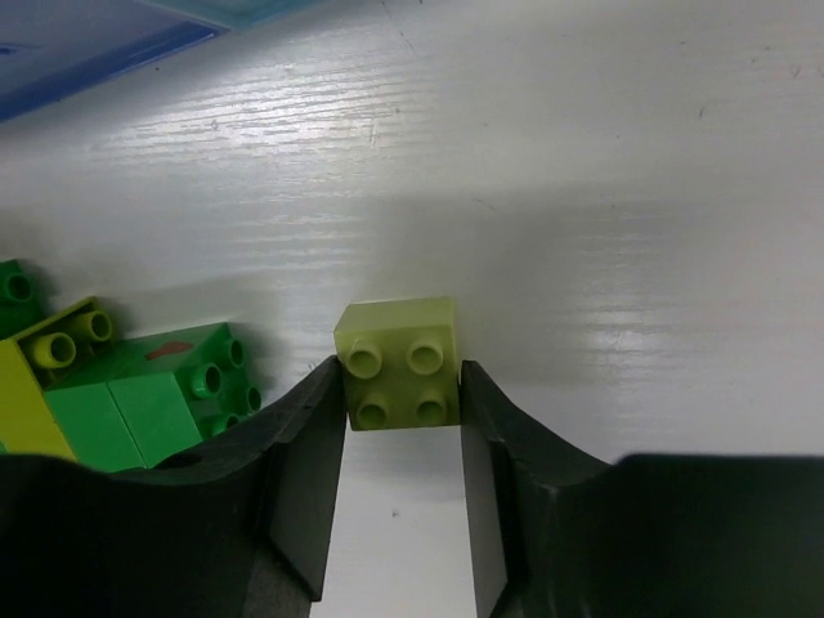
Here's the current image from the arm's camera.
Find the pale yellow-green plastic brick at [395, 344] in the image. Is the green brick at [21, 309] to the right or left of it? -> Left
With an aperture of 1.8 centimeters, is the gripper too narrow for the pale yellow-green plastic brick at [395, 344]? Yes or no? -> Yes
